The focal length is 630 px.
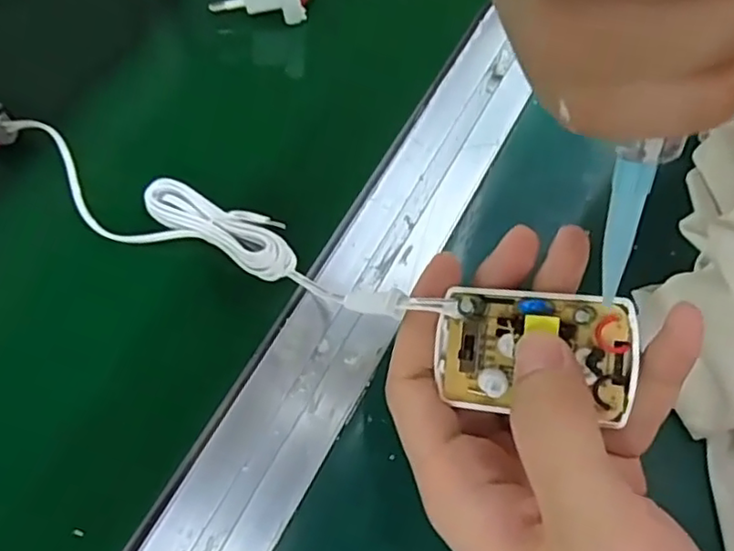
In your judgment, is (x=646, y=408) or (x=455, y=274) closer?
(x=646, y=408)

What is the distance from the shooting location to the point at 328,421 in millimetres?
234

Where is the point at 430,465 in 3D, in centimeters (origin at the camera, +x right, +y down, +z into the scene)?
(1.9, 5.6, 18.4)

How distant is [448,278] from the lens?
0.21 meters

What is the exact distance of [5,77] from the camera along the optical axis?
2.087 ft

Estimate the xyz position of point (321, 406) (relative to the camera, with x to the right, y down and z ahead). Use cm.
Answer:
(-1.7, 4.9, 23.7)

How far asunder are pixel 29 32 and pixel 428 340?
0.62 metres

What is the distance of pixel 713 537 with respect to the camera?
222 millimetres

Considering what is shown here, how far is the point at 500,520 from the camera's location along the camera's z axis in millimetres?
169

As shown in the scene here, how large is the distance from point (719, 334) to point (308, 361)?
150 mm

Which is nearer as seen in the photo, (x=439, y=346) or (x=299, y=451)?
(x=439, y=346)

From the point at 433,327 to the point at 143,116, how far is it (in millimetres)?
601

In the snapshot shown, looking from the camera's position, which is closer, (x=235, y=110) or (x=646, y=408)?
(x=646, y=408)

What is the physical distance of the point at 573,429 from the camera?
158 millimetres

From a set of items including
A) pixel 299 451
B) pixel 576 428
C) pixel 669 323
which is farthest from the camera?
pixel 299 451

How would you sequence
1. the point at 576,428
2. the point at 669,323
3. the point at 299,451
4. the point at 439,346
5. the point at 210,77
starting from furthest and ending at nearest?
1. the point at 210,77
2. the point at 299,451
3. the point at 439,346
4. the point at 669,323
5. the point at 576,428

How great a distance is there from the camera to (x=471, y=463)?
183mm

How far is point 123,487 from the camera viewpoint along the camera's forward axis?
47.2 centimetres

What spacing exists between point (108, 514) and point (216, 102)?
18.39 inches

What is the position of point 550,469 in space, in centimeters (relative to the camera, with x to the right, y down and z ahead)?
(4.5, 4.7, 15.4)

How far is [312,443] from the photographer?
0.23m

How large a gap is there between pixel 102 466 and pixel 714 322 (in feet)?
1.39

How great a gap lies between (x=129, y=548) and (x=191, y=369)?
12.37 inches
